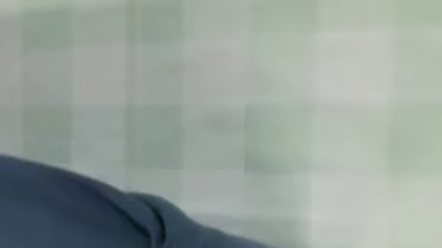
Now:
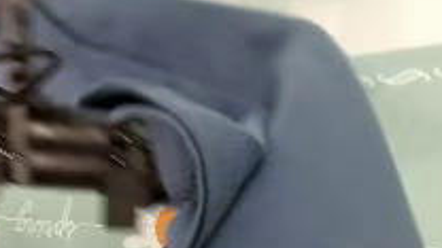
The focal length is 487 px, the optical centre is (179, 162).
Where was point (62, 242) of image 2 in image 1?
out of view
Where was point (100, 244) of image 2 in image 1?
out of view
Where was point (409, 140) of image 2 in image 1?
out of view
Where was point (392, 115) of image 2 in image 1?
out of view
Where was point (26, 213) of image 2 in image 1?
out of view
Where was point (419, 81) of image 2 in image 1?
out of view
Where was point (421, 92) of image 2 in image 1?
out of view
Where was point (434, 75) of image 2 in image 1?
out of view
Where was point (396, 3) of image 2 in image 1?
out of view
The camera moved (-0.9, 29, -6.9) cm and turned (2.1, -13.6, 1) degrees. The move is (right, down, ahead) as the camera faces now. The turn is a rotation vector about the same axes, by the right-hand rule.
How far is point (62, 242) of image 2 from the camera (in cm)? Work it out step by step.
In image 1: out of view, so can't triangulate
Depth by eye ≈ 53.2 cm
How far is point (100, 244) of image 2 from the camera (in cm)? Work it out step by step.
In image 1: out of view, so can't triangulate
Depth by eye ≈ 50.1 cm
